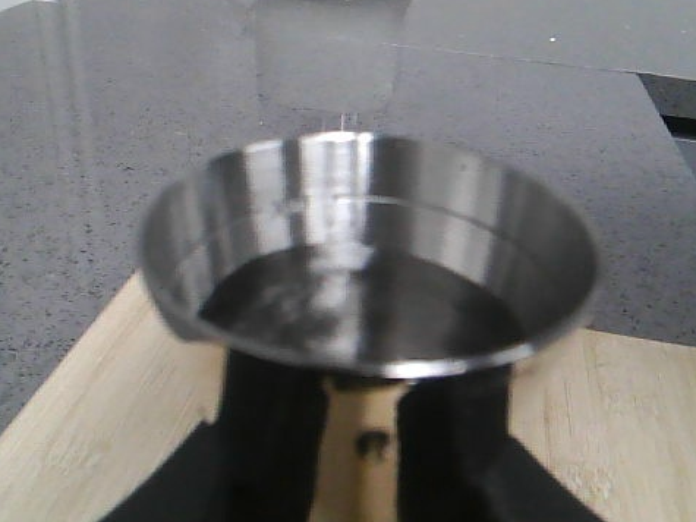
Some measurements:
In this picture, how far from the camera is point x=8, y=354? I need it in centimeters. 29.8 cm
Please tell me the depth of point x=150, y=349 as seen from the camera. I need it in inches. 11.0 in
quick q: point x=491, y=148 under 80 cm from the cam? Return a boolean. true
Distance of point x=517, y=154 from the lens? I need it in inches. 20.2 in
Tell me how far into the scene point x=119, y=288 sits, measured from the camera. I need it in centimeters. 34.1 cm
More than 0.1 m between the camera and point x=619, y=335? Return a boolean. true
